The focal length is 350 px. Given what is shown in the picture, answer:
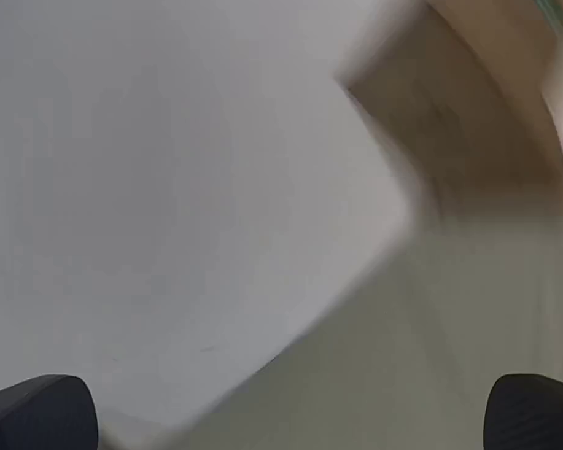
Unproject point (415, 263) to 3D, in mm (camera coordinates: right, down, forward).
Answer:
(406, 116, 1000)

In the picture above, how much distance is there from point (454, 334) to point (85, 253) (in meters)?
1.12

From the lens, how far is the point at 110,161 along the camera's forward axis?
1.05m

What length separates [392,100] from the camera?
2.951ft

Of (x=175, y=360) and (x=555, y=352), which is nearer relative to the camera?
(x=555, y=352)

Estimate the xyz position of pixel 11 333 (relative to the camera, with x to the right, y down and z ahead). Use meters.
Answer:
(-1.072, 0.434, 1.074)

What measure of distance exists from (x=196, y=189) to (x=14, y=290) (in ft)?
2.73

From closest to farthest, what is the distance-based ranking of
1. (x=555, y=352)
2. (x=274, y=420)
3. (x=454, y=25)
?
(x=555, y=352), (x=454, y=25), (x=274, y=420)

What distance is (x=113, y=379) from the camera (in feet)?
3.68

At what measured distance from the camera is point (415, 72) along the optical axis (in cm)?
69.7

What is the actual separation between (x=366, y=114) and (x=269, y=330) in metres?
0.79

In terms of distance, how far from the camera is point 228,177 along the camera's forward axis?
1.09 meters

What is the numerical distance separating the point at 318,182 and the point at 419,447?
0.83 meters

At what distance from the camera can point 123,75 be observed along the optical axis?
40.43 inches

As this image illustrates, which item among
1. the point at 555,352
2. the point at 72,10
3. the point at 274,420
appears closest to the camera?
the point at 555,352

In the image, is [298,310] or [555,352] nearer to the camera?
[555,352]

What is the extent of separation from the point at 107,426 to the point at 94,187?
93.0 centimetres

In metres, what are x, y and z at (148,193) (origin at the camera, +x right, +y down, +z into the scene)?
(-0.432, -0.100, 1.076)

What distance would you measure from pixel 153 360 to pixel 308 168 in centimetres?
85.3

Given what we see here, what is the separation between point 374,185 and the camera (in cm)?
112.6

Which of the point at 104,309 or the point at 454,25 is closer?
the point at 454,25

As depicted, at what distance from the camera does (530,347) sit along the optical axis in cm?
45.1

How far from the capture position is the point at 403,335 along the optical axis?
74.9 centimetres
